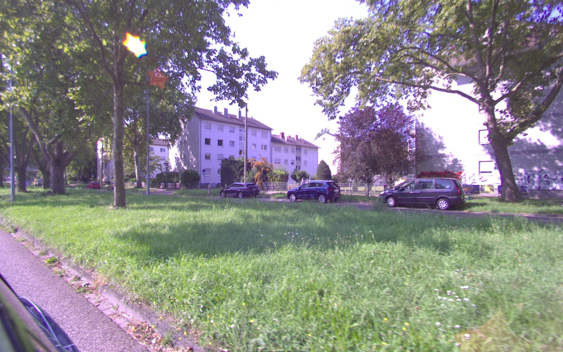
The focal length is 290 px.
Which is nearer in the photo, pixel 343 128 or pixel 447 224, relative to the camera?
pixel 447 224

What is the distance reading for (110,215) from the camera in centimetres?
825

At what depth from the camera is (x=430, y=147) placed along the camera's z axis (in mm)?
29164

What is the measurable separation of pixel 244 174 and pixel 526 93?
28.1 meters

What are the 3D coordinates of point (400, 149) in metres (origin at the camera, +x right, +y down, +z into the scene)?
(11.97, -2.40, 28.30)

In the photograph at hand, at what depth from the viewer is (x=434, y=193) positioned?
1611cm

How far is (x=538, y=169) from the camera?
23.5 metres

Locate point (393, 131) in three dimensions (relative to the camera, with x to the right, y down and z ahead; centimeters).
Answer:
(1155, -423, 2918)

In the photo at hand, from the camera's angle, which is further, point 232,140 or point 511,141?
point 232,140

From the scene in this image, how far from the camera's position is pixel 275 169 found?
39.4 m

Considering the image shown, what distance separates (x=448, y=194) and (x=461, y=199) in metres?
0.66

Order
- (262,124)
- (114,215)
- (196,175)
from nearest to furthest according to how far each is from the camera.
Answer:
(114,215)
(196,175)
(262,124)

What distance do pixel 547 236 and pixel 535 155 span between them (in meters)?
24.7

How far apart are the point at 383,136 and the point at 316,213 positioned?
21924 mm

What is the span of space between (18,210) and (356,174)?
24666 mm

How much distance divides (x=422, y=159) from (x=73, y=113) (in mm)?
29264

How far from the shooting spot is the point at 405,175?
2792 centimetres

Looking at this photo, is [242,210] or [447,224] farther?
[242,210]

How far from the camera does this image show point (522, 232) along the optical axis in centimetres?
571

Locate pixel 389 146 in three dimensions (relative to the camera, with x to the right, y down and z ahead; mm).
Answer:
(10579, -2573, 27465)

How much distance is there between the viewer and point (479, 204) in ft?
52.4

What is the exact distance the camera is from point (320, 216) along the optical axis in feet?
24.9

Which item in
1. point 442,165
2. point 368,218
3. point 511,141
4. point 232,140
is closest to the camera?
point 368,218
